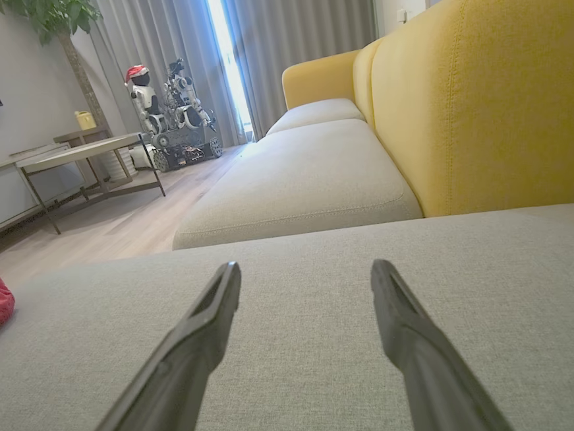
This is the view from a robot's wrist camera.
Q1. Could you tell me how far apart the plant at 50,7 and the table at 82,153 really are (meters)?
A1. About 1.88 metres, straight-line.

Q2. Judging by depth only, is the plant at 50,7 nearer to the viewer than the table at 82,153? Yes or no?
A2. no

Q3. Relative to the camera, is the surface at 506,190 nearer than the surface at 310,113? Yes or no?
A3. yes

